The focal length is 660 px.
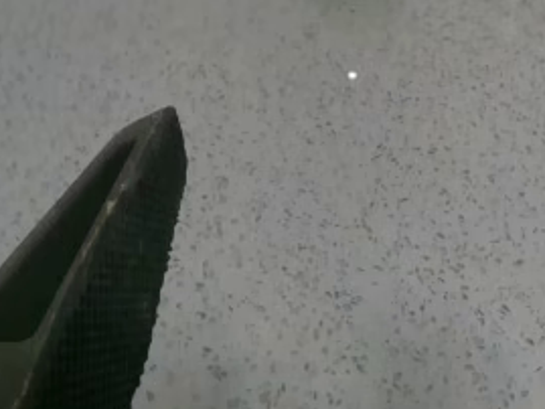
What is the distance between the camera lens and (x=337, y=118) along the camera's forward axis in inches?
15.41

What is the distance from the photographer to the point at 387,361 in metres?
0.284

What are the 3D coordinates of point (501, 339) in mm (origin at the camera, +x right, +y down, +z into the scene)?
(101, 60, 282)

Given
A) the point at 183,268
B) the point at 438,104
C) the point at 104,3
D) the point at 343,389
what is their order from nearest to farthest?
1. the point at 343,389
2. the point at 183,268
3. the point at 438,104
4. the point at 104,3

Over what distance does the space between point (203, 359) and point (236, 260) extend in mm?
53

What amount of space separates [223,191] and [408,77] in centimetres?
14.1

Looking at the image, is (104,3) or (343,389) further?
(104,3)

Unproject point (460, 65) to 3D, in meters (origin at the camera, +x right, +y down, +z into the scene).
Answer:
(0.123, -0.090, 0.410)

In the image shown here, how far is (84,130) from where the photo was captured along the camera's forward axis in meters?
0.414

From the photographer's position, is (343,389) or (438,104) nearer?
(343,389)

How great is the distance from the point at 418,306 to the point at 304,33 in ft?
0.764

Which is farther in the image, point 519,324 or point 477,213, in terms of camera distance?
point 477,213

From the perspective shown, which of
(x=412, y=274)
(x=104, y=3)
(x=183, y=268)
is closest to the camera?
(x=412, y=274)

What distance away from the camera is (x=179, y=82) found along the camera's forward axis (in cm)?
43.6

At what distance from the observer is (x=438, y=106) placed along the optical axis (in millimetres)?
387

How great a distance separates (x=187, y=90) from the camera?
0.428 metres

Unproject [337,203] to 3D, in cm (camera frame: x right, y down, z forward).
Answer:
(3.5, -0.1, 34.8)

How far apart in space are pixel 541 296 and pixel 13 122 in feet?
1.073

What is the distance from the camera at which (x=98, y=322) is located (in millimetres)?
88

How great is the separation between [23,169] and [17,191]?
0.056ft

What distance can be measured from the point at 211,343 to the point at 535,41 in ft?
0.953

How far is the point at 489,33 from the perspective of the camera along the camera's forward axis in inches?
16.92

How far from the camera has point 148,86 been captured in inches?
17.16
